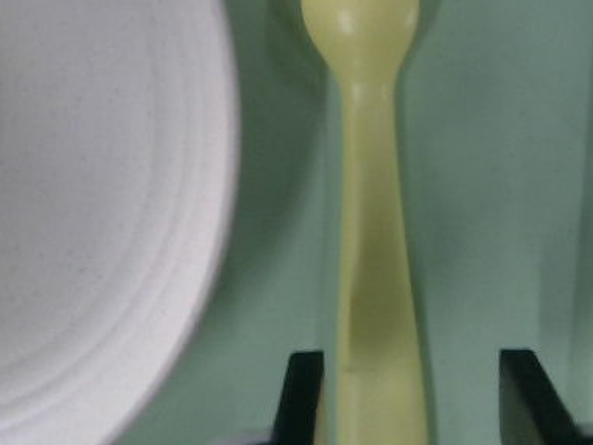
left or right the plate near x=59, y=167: left
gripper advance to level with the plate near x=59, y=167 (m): 0.02
